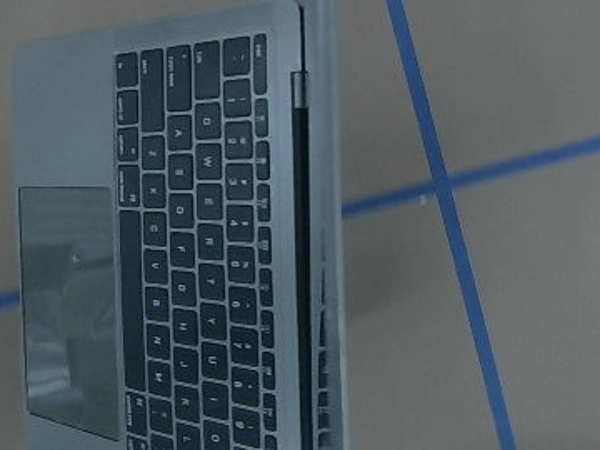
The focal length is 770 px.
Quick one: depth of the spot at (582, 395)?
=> 0.536m
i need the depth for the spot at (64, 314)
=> 0.357m
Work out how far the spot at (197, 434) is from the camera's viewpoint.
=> 0.310m
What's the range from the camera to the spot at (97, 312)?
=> 0.343m
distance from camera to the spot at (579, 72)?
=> 0.505m
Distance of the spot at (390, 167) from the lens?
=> 0.515m
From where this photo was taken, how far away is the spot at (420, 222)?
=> 0.520m
